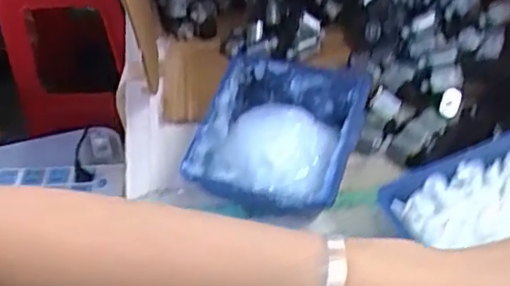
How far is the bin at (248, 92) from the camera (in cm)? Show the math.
Edge pixels: (312, 66), (256, 213)
Real size ≈ 11.4 cm
Apparent size = √((312 - 256)² + (213 - 66)²) = 157 px
Focal length ≈ 610 px
Distance = focal length · real size / apparent size = 610 · 11.4 / 157 = 44.3 cm
